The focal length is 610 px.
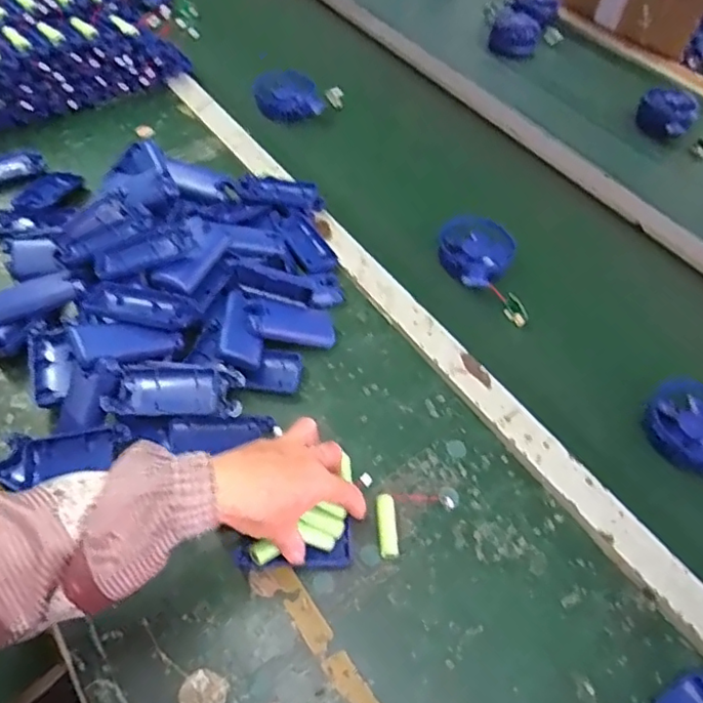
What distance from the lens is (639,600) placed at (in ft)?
1.618

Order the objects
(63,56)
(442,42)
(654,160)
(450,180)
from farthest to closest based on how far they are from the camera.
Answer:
(442,42)
(450,180)
(654,160)
(63,56)

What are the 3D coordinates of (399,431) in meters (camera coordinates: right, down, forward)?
(0.045, 0.076, 0.578)

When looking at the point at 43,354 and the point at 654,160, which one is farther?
the point at 654,160

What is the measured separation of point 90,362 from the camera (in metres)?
0.520

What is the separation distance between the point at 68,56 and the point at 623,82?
0.854 metres

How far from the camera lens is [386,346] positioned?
63.8 cm

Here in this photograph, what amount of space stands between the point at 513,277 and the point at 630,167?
24.4 cm

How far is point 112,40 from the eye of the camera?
0.831 m

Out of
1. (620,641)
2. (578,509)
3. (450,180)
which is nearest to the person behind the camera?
(620,641)

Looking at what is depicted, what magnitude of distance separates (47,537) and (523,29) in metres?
1.127

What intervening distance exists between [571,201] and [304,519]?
724 millimetres

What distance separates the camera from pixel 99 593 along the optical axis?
374 millimetres

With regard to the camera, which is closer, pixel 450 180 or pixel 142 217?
pixel 142 217

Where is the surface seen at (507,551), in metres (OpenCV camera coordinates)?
(0.132, 0.169, 0.513)

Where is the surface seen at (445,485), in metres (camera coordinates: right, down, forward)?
(0.084, 0.120, 0.546)

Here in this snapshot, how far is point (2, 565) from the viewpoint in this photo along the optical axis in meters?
0.350

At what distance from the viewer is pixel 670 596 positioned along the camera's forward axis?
0.495 m

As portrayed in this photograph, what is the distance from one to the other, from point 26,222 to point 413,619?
1.976ft

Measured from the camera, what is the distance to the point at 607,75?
1021mm

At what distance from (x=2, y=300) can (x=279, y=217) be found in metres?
0.305

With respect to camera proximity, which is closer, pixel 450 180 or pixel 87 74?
pixel 87 74

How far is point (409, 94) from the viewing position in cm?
105.2
